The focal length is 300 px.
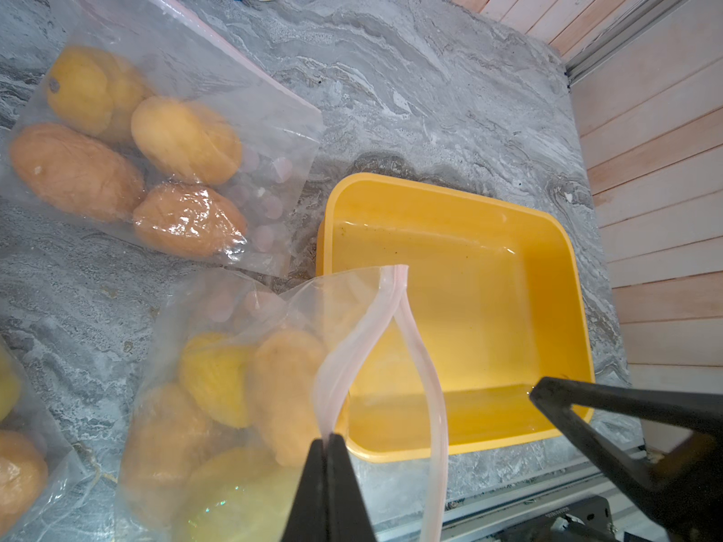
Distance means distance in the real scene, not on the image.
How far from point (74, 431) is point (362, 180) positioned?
0.315 m

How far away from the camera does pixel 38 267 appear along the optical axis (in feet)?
0.717

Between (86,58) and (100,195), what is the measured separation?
90mm

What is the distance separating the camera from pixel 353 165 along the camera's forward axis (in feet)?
1.255

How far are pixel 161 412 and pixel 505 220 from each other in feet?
1.392

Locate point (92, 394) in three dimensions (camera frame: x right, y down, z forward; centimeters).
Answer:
(-21.8, 9.3, 22.0)

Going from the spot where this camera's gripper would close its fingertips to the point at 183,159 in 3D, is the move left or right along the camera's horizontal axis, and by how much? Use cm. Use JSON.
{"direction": "left", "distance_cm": 12.7}

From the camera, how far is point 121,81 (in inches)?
8.28

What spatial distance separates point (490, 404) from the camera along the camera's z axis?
1.288ft

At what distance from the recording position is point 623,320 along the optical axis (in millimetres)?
628

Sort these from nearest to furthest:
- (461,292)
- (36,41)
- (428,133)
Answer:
(36,41), (461,292), (428,133)

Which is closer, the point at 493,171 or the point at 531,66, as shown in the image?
the point at 493,171

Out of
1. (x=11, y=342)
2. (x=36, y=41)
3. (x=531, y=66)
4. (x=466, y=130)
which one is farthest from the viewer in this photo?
(x=531, y=66)

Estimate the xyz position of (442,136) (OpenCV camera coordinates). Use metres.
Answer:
(0.115, -0.184, 0.465)

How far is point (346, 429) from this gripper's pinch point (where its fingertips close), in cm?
17.5

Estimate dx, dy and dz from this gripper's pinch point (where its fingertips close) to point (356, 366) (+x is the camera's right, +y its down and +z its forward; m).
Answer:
(0.009, -0.022, 0.008)

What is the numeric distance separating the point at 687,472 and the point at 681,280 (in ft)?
1.926

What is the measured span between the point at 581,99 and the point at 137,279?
2.822 ft

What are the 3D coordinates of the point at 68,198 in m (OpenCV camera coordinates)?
(-0.215, -0.050, 0.200)

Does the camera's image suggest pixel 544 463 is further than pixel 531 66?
No

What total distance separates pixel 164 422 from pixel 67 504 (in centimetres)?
9.7

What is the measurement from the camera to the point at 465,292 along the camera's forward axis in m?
0.420

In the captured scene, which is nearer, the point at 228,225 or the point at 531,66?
the point at 228,225

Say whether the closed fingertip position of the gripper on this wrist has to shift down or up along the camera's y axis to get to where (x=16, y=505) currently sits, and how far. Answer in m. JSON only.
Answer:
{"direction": "down", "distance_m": 0.086}

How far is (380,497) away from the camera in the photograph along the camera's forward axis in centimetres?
31.6

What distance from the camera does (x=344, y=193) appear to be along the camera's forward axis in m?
0.299

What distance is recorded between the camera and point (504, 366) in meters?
0.425
